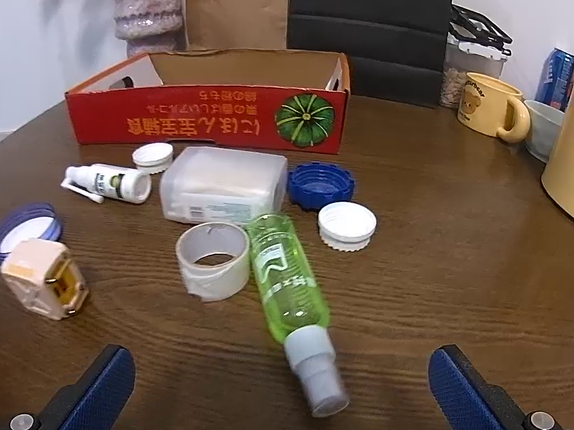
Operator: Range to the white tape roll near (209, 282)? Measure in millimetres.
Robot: Roughly 199mm.
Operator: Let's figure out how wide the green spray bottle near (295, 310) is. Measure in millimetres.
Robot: Around 31mm across.
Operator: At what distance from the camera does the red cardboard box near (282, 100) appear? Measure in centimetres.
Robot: Around 32.2cm.
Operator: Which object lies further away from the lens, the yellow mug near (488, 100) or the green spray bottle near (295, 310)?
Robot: The yellow mug is the more distant one.
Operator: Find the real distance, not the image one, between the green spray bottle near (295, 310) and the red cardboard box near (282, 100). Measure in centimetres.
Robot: Close to 22.8cm.
